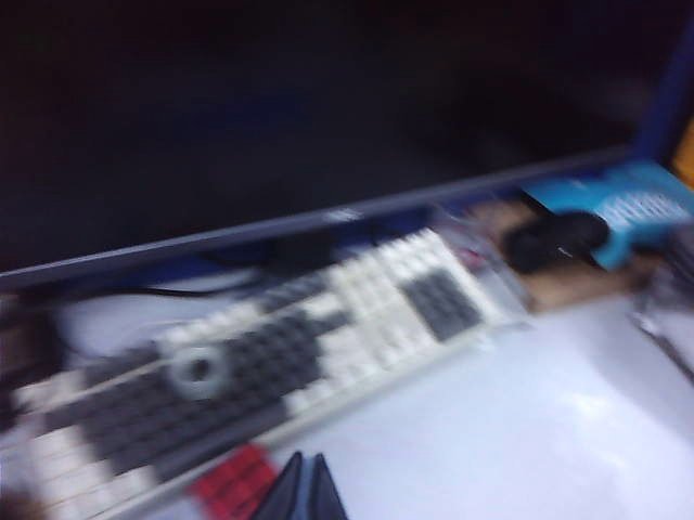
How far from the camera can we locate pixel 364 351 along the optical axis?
1.570 feet

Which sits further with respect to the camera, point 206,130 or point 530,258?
point 530,258

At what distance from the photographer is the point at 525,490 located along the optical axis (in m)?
0.42

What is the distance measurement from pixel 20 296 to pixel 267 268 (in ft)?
0.81

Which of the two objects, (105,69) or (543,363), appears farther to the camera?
(543,363)

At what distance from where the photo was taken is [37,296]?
0.43 m

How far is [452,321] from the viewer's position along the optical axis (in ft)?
1.61

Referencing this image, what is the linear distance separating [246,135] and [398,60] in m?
0.12

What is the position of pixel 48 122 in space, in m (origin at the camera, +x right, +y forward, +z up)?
(-0.177, 0.284, 0.080)

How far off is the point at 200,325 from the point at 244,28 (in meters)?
0.30

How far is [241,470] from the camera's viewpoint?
0.38m

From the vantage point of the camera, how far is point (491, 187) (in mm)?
454

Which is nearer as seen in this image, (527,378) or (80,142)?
(80,142)

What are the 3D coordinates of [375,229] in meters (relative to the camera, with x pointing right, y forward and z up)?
(0.024, 0.616, 0.041)

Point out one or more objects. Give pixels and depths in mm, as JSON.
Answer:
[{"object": "keyboard", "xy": [271, 358], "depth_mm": 468}]

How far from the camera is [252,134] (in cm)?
33.4

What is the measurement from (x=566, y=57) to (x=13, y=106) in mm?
377

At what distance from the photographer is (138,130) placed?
305 millimetres
